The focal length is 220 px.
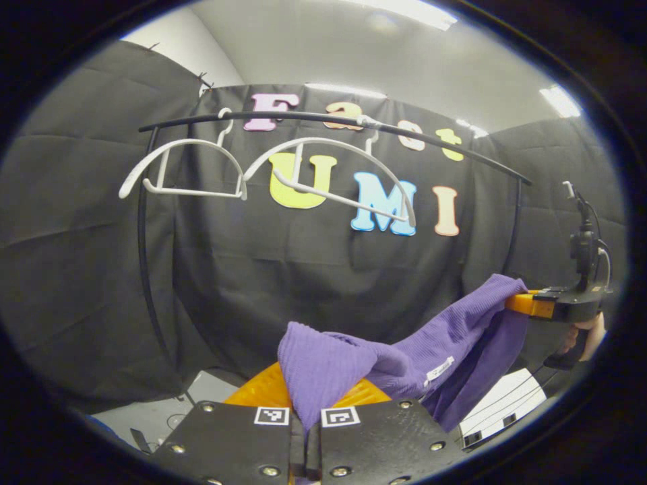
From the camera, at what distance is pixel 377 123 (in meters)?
0.33

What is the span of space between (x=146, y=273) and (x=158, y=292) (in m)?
0.46

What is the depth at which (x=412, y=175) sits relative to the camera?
1073 millimetres

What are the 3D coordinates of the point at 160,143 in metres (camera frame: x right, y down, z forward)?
(-0.754, -0.549, 0.697)

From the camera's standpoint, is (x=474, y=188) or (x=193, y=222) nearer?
(x=193, y=222)

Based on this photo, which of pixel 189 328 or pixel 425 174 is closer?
pixel 189 328

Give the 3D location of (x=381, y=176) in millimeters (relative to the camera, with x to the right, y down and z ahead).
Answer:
(316, -402, 1081)

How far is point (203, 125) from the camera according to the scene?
83.7 cm

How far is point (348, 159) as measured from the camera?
107.1 centimetres

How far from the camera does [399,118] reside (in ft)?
3.60

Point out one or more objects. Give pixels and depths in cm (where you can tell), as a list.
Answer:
- garment (395, 357)
- rail (310, 116): 32.2 cm

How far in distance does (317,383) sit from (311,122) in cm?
125.6

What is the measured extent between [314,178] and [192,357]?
1241 mm

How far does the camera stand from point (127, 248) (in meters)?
0.62

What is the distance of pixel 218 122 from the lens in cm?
88.2

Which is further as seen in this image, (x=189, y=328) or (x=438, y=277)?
(x=438, y=277)

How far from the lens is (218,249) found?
0.85m

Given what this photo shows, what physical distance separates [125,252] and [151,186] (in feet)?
2.52
